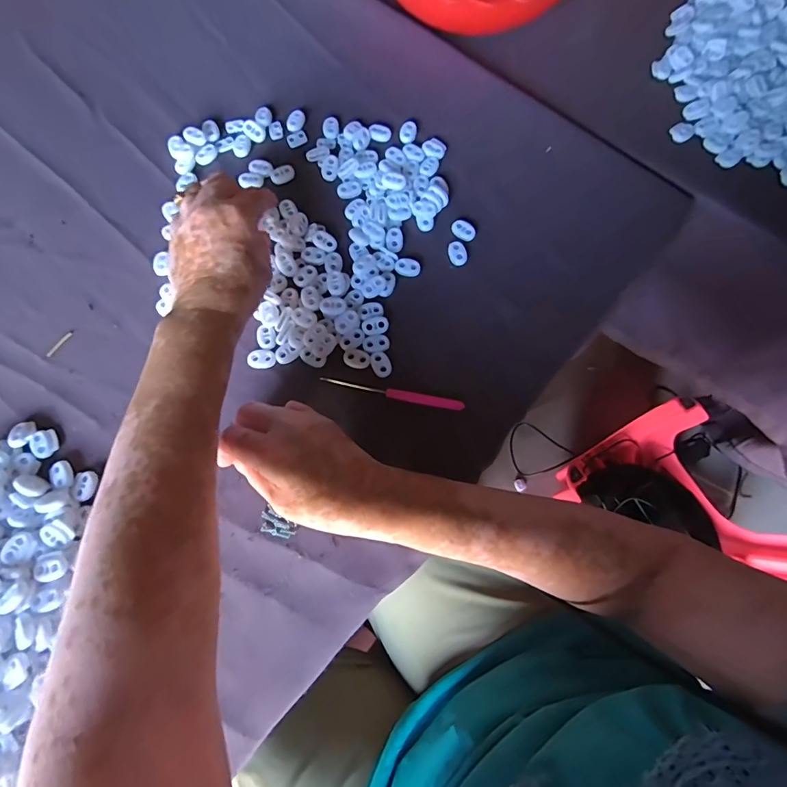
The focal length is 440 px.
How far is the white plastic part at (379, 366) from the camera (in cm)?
35.8
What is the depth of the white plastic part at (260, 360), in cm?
36.0
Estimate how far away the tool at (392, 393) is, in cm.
35.1
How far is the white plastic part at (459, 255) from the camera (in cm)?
38.6
